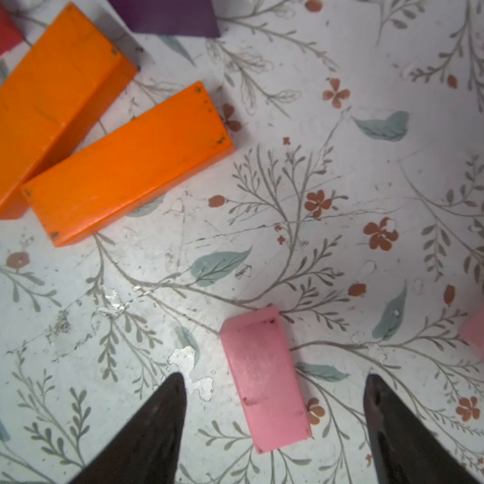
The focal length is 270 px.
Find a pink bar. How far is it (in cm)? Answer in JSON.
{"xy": [265, 376], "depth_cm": 12.8}
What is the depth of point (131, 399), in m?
0.14
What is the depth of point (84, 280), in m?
0.14
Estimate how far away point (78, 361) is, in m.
0.14
